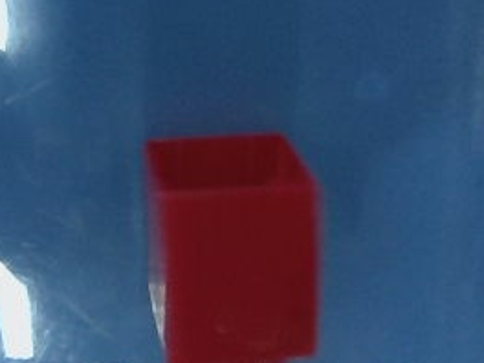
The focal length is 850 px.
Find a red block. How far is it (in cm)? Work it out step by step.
Position in the image: (228, 275)
Endpoints: (159, 283), (320, 275)
Apparent span = sqrt((320 - 159)**2 + (283 - 275)**2) = 161 px
Physical span ~ 3.0 cm
Distance from the camera = focal length * physical span / apparent span = 850 * 3.0 / 161 = 15.8 cm
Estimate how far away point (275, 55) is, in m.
0.18
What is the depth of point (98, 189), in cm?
18.6
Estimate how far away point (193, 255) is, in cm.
15.7
